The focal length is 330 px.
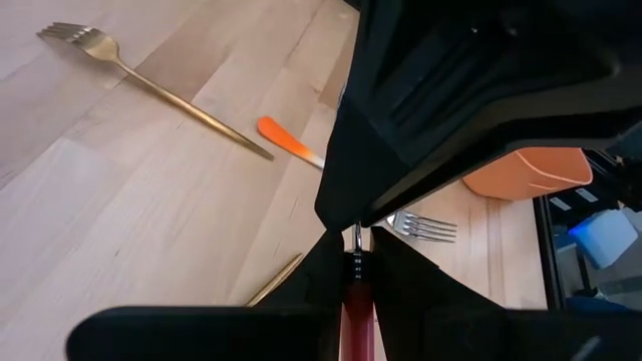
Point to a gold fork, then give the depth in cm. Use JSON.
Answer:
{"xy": [150, 85], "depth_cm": 24.6}

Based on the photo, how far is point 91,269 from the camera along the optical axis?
181 mm

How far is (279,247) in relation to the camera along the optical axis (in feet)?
0.79

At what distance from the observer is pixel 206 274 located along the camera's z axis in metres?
0.21

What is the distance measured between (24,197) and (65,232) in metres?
0.03

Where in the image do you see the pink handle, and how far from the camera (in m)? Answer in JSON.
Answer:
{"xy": [357, 300], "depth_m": 0.096}

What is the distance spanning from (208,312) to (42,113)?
244 mm

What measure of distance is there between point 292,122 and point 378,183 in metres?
0.23

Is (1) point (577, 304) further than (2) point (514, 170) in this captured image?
Yes

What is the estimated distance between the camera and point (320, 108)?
1.063 ft

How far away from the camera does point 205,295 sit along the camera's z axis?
202mm

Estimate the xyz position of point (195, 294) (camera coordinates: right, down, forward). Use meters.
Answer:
(-0.080, 0.068, 0.200)

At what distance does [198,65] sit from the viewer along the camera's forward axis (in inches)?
10.92

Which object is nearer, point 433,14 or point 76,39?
point 433,14

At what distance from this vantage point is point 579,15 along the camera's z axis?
0.139 feet

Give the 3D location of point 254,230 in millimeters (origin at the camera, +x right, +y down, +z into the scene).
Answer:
(-51, 34, 237)

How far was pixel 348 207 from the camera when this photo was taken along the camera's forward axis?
9.0 cm

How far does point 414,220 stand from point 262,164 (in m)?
0.15
